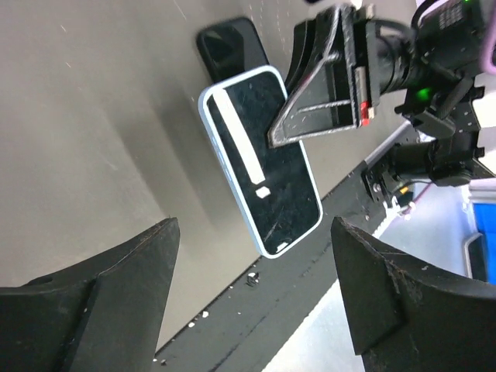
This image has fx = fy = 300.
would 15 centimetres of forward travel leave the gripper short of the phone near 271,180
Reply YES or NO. NO
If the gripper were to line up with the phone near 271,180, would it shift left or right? I'm going with right.
